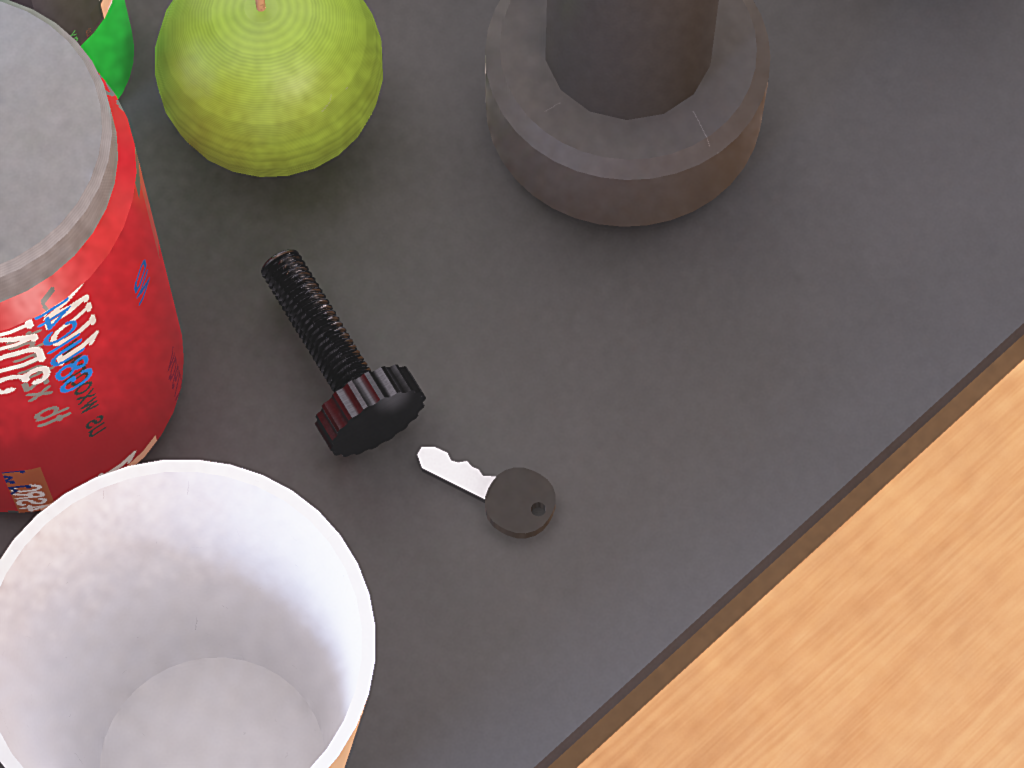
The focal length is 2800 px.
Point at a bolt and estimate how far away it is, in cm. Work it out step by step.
Pixel: (356, 389)
Endpoints: (276, 254), (388, 440)
Span in pixels = √((388 - 276)² + (440 - 254)²) = 217 px
True span ≈ 5.9 cm
Depth = focal length · true span / span in pixels = 2800 · 5.9 / 217 = 76.1 cm
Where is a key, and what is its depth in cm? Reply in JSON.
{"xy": [497, 492], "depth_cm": 73.9}
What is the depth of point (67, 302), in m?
0.643
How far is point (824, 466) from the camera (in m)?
0.747
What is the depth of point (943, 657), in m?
1.367
